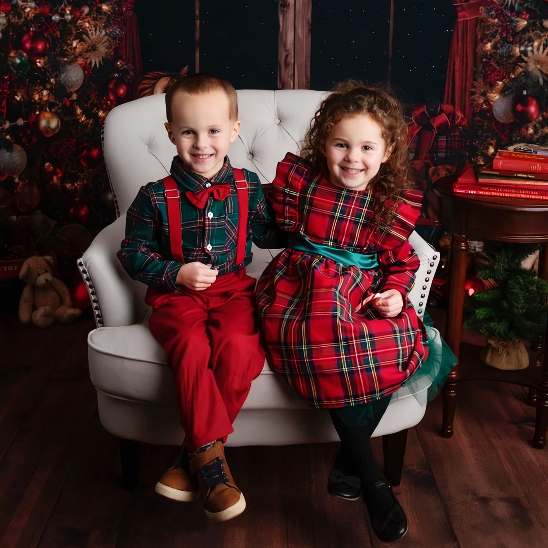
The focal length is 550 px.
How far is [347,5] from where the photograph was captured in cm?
209

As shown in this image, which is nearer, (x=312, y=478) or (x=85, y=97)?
(x=312, y=478)

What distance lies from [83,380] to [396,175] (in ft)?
3.98

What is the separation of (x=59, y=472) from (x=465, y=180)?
4.25 feet

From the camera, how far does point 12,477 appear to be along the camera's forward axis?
138cm

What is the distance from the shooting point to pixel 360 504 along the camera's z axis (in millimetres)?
1314

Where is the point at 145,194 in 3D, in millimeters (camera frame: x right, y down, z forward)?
(-293, -181, 1257)

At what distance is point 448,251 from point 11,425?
1.73 meters

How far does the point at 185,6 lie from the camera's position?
211cm

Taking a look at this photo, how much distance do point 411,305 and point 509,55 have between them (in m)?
1.36

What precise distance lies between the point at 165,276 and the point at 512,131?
5.31 feet

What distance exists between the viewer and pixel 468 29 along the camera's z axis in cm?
210

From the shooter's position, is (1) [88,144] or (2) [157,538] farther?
(1) [88,144]

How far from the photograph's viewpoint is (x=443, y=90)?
2162 millimetres

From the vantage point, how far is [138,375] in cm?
116

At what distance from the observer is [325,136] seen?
4.07 ft

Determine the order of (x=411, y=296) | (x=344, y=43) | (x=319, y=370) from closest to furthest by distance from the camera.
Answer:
(x=319, y=370), (x=411, y=296), (x=344, y=43)

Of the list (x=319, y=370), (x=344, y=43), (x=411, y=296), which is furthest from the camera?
(x=344, y=43)

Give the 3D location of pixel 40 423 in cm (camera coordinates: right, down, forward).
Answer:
(-67, 43, 159)

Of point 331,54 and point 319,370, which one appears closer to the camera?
point 319,370

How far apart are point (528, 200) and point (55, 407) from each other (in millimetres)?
1460

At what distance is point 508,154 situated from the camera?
1.48 m

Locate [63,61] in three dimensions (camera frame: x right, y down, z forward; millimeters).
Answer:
(-843, -850, 2207)
